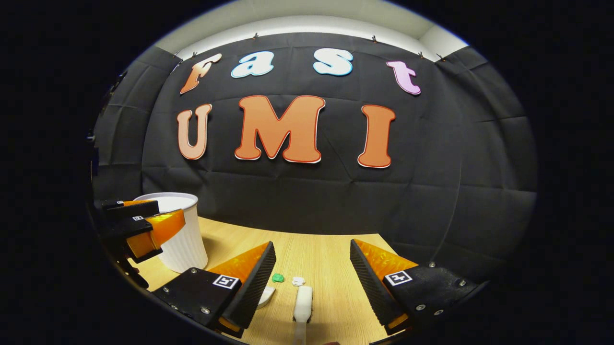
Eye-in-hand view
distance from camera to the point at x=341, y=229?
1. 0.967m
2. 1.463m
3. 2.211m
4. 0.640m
4.
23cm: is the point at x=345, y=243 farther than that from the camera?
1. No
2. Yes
2.
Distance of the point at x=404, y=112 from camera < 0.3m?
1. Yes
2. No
2.
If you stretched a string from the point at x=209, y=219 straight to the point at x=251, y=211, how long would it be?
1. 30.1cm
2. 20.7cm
1.
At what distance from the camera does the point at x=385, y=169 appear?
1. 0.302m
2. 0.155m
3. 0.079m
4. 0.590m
4.
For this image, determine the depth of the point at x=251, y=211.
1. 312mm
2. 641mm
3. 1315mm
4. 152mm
2.
